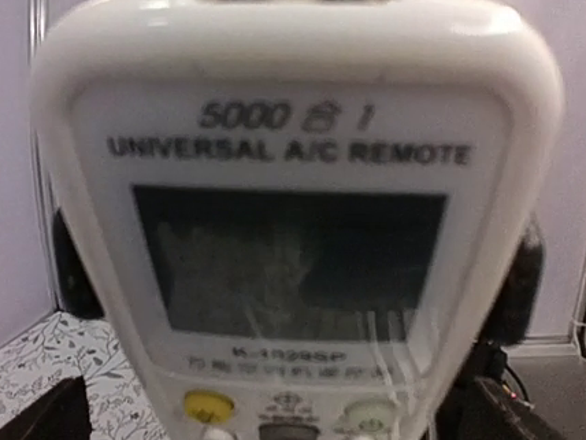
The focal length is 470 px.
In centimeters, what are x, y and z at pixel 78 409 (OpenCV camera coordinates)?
(-4.7, 4.3, 9.1)

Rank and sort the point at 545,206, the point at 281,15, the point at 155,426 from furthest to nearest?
1. the point at 545,206
2. the point at 155,426
3. the point at 281,15

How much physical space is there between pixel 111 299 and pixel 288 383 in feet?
0.085

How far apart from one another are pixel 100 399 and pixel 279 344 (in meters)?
0.676

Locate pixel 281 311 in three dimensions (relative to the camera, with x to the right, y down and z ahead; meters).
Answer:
(-0.001, 0.010, 0.052)

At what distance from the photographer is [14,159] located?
30.43 inches

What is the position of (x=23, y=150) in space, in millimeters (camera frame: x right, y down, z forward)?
(-522, -126, 796)

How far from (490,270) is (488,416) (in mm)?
56

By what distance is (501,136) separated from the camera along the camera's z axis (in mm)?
36

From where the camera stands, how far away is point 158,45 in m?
0.033

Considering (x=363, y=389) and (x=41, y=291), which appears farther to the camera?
(x=41, y=291)

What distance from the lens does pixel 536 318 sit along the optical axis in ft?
2.466

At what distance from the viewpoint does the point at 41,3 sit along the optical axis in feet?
2.492

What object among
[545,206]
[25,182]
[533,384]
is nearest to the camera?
[533,384]

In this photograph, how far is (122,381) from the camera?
0.665 metres

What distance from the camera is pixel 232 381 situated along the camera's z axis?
6.2 centimetres

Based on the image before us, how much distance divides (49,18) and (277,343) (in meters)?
0.958

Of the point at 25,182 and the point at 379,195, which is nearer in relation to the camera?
the point at 379,195

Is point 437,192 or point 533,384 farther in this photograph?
point 533,384

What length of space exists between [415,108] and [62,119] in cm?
3.1

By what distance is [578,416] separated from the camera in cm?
54.4

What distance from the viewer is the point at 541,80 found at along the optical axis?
0.034 metres

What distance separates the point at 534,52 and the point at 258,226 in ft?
0.096
